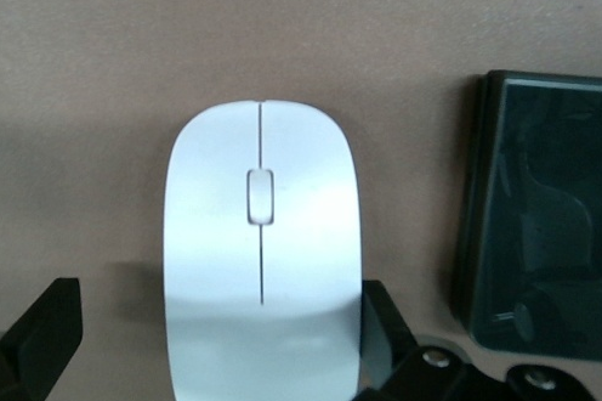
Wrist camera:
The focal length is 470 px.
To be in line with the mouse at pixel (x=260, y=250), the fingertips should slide 0.5 in right.
